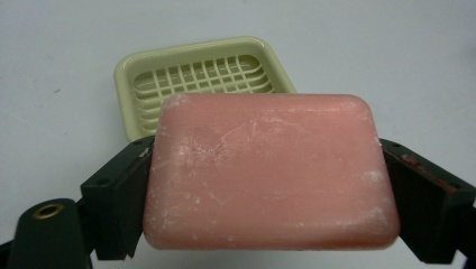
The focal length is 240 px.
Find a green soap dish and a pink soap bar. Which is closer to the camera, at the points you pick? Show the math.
Green soap dish: at (231, 65), depth ≈ 20.7 cm
Pink soap bar: at (268, 179), depth ≈ 7.2 cm
Comparison: 7.2 < 20.7
Answer: pink soap bar
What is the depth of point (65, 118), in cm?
18.0
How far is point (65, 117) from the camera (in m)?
0.181
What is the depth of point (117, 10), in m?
0.238
